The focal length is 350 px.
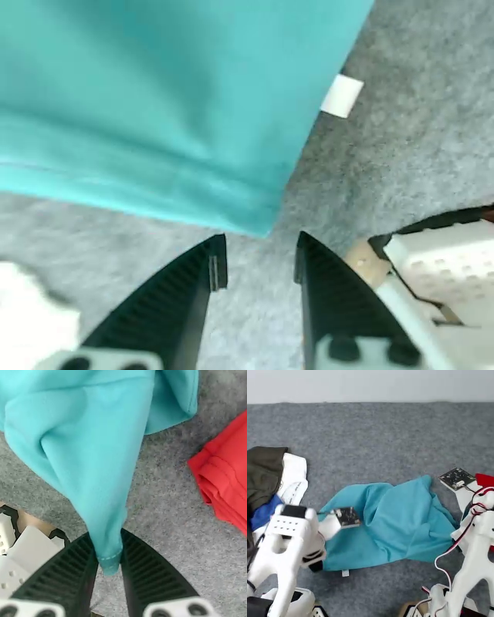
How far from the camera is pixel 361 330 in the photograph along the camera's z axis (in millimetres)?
82

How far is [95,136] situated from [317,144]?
8.4 centimetres

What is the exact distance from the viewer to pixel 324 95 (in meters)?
0.131

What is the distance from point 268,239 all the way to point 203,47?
0.288ft

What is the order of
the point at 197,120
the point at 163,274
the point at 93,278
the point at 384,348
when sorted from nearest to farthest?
the point at 384,348, the point at 163,274, the point at 197,120, the point at 93,278

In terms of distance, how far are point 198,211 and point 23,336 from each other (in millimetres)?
92

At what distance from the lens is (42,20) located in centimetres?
10.5

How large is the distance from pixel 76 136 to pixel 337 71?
3.79 inches

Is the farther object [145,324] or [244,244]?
[244,244]

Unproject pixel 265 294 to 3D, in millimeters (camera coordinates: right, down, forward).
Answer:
(10, 55, 177)

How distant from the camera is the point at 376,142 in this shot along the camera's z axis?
145 millimetres

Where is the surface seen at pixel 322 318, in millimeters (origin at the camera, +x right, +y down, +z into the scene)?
(19, 33, 88)

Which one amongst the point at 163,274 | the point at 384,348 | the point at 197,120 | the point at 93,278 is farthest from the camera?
the point at 93,278

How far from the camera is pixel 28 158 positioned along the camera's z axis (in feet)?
0.407

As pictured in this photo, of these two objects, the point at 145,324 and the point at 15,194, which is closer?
the point at 145,324

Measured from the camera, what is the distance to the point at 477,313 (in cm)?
17.0

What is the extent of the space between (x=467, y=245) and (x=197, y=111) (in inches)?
5.36

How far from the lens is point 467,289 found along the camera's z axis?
17.3 centimetres

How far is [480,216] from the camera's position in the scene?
0.566ft

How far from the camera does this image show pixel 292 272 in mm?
173

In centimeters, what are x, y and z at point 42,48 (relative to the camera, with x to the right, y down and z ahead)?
(-6.4, -4.3, 10.9)

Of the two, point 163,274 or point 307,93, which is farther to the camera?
point 307,93

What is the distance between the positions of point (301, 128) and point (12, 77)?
10.0 centimetres
